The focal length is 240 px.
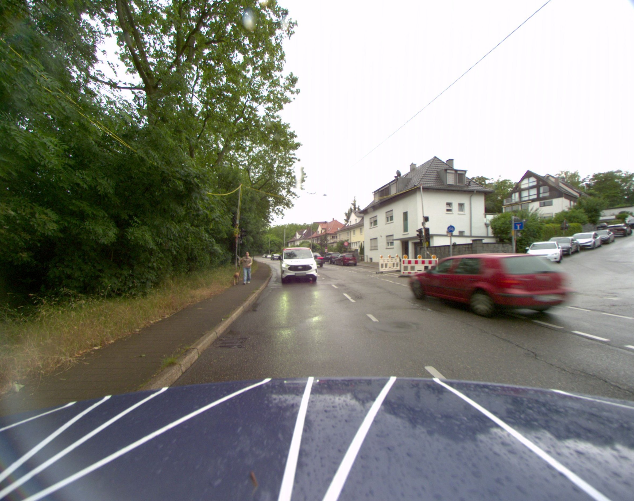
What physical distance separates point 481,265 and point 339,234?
2311 inches

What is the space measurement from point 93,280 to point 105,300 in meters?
0.77

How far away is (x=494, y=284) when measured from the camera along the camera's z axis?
532 centimetres

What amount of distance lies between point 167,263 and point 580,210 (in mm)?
47527

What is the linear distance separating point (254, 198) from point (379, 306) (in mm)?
13986

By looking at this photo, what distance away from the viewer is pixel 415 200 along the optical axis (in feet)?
80.9

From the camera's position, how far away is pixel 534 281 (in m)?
4.53

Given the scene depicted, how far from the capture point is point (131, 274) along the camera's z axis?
6826 millimetres

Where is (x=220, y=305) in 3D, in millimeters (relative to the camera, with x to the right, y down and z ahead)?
(-2930, 1684, 7274)

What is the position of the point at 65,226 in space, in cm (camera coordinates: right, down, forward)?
(-472, -44, 444)

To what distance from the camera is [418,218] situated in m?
24.1

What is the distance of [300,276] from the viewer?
41.6 ft

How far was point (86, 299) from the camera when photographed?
5.68 metres

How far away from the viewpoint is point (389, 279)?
14434mm

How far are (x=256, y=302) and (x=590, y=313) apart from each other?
26.1 ft

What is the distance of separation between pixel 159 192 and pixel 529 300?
317 inches

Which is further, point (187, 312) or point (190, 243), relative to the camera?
point (190, 243)

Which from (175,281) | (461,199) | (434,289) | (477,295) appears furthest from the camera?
(461,199)

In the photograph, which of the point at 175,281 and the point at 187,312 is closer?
the point at 187,312

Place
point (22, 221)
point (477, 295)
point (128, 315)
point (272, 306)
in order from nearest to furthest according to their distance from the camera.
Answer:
point (22, 221)
point (128, 315)
point (477, 295)
point (272, 306)

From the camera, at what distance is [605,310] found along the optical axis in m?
4.02

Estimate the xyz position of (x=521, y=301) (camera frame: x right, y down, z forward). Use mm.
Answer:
(3774, 941, 4588)
